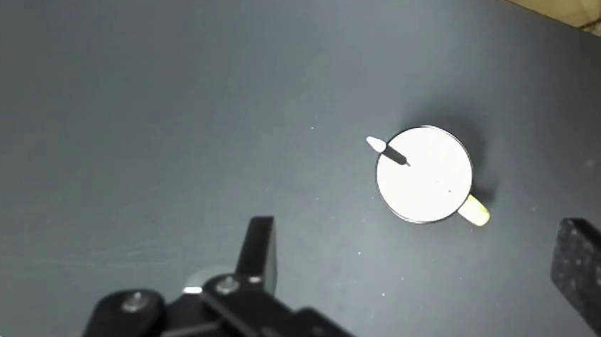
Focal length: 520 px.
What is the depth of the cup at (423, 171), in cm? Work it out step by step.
Real size ≈ 9.5 cm
Opposite edges: (409, 128), (440, 219)
Size in the image = √((440 − 409)² + (219 − 128)²) = 96 px
Distance from the camera = focal length × real size / size in the image = 520 × 9.5 / 96 = 51.5 cm
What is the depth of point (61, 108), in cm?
70.5
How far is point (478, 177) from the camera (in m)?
0.58
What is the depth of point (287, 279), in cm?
64.9
